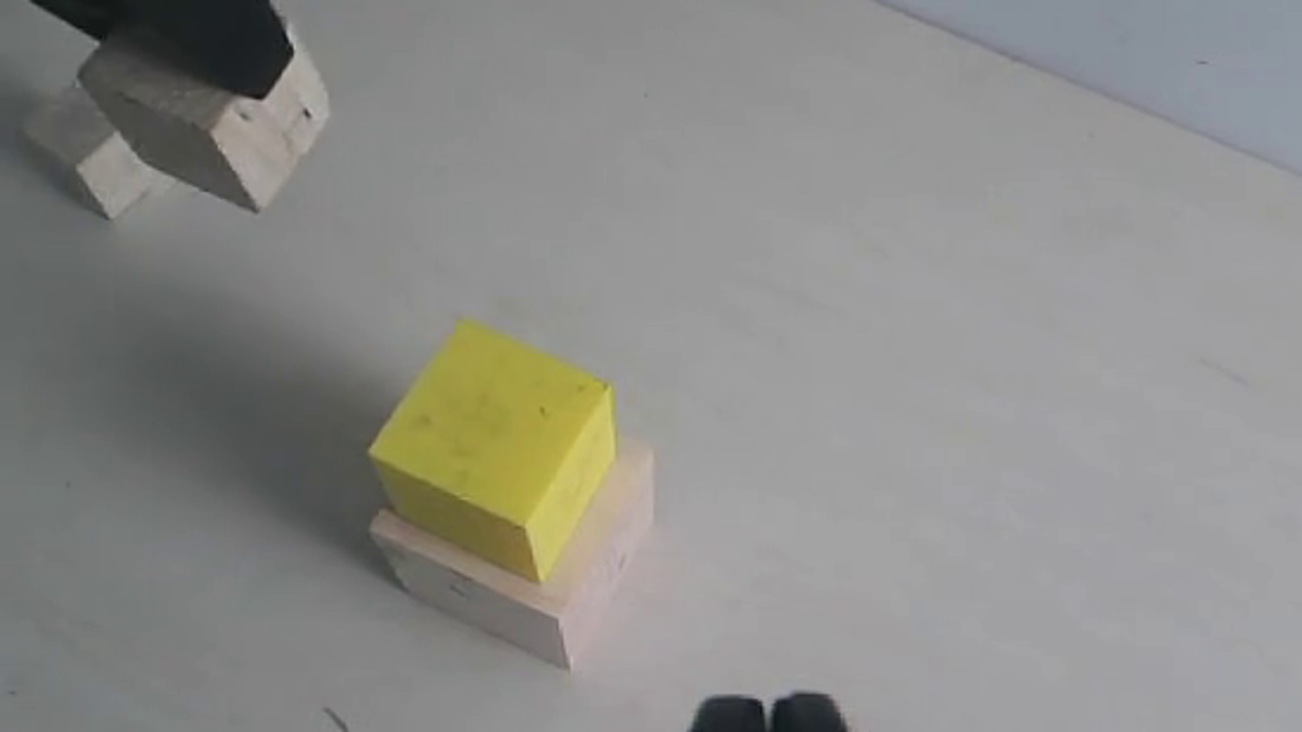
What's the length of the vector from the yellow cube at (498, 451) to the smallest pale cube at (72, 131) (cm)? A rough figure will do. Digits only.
32

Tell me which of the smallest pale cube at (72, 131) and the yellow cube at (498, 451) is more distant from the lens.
smallest pale cube

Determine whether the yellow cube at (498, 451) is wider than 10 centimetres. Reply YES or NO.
NO

